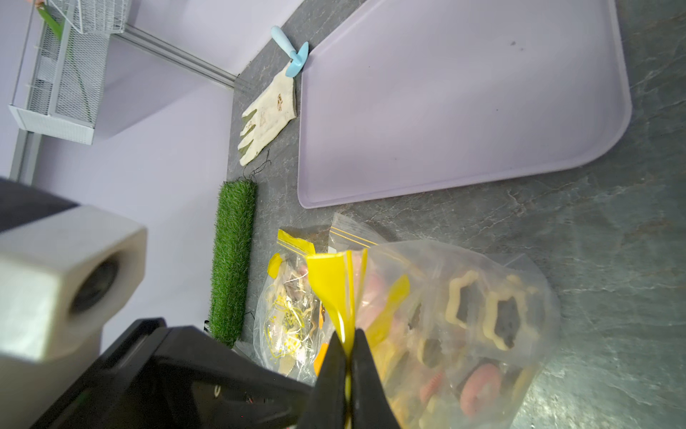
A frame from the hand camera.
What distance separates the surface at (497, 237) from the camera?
Its depth is about 214 millimeters.

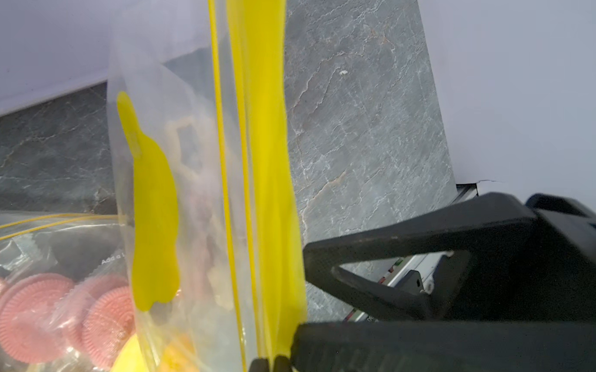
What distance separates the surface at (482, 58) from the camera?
Its depth is about 450 millimeters.

